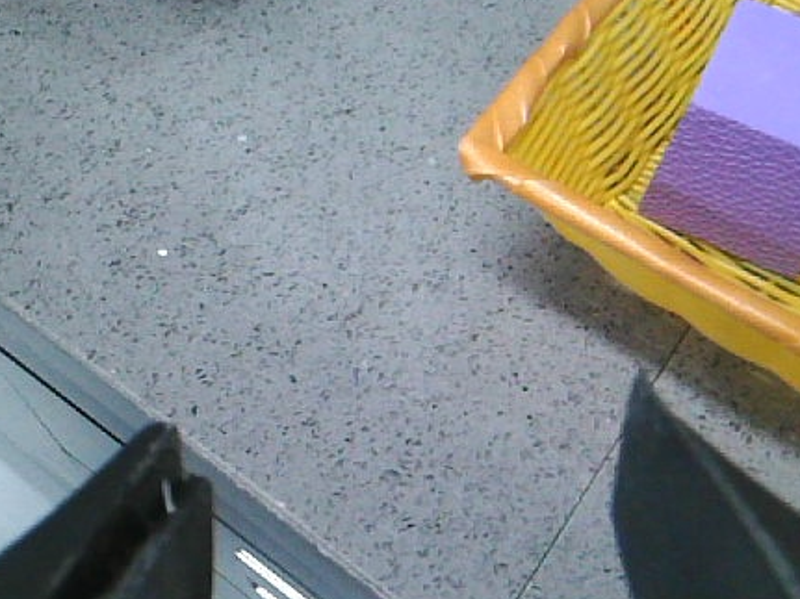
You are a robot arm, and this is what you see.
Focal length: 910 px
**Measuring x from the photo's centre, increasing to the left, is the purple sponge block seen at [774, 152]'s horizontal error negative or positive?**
negative

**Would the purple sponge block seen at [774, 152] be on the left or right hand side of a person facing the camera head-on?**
left

